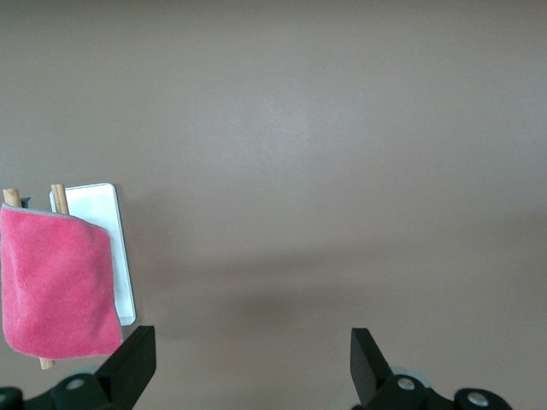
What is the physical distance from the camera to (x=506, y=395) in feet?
1.85

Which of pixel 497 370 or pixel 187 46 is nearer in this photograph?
pixel 187 46

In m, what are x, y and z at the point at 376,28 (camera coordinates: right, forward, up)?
(0.158, 0.517, 0.284)

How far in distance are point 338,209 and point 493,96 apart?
0.997 feet

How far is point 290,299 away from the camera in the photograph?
1.819 feet

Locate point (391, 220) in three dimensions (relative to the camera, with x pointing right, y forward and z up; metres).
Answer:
(0.189, 0.541, -0.020)

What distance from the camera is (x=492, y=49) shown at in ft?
1.70

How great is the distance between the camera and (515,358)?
558mm

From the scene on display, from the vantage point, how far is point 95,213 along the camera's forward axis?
54.1cm

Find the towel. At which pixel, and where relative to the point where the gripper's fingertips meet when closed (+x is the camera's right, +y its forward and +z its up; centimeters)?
(55,286), offset (-28.1, 27.0, -4.1)

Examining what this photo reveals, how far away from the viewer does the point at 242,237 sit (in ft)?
1.79

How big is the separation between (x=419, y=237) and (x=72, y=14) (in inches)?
26.12

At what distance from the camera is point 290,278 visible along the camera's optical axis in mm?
551

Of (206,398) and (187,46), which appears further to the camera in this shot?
(206,398)

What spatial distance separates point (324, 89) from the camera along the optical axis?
0.53 meters

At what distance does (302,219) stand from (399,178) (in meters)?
0.17

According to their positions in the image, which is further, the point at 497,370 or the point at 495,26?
the point at 497,370

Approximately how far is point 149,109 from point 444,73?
1.551ft
